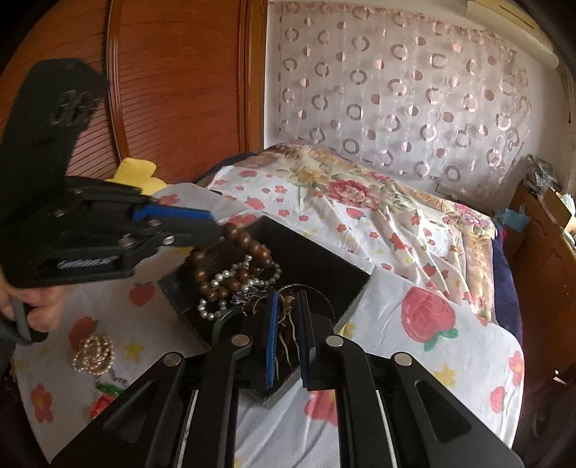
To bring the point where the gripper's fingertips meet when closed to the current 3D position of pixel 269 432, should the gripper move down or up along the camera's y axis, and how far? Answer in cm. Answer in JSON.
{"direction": "down", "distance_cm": 10.8}

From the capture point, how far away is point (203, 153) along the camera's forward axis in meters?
0.987

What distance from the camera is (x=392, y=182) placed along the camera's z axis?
1075mm

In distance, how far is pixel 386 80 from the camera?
4.149 feet

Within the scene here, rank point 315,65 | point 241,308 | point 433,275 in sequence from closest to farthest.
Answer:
point 241,308 → point 433,275 → point 315,65

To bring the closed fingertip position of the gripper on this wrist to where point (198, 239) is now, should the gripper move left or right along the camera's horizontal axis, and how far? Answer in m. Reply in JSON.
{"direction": "left", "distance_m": 0.059}

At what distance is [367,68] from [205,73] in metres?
1.296

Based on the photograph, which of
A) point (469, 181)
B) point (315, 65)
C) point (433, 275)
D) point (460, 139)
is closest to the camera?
point (433, 275)

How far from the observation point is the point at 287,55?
4.877ft

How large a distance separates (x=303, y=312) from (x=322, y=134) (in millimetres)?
2050

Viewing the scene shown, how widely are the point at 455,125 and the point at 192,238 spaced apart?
1943 mm

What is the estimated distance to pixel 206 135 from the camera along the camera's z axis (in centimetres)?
94.7

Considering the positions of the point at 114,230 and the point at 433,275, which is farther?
the point at 433,275

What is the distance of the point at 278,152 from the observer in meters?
1.193

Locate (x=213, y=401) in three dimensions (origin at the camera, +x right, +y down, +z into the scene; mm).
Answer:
(-21, 44, 48)

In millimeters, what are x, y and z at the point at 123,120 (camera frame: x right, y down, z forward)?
(-594, -445, 547)

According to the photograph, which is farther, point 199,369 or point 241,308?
point 241,308

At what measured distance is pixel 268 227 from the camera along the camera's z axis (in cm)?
22.9

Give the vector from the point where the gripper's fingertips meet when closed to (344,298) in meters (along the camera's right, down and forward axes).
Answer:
(0.050, 0.014, 0.061)

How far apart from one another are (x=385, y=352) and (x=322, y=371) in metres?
0.147

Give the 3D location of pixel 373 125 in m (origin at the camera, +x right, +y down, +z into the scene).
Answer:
(0.717, -0.979, 1.562)

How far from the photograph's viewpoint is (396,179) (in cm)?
172.5

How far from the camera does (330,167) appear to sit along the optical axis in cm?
113.1

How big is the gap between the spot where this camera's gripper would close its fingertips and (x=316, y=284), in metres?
0.086

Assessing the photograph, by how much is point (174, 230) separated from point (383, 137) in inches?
75.18

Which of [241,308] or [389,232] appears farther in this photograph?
[389,232]

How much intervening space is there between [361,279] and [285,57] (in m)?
2.185
